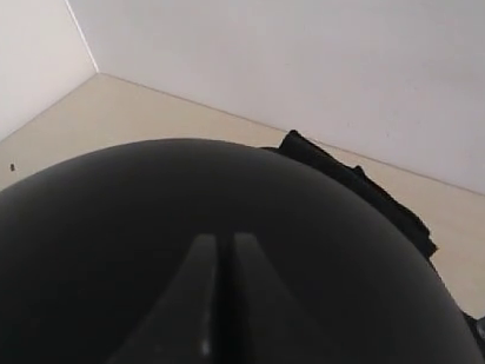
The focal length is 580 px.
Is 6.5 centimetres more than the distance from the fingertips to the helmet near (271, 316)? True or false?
True

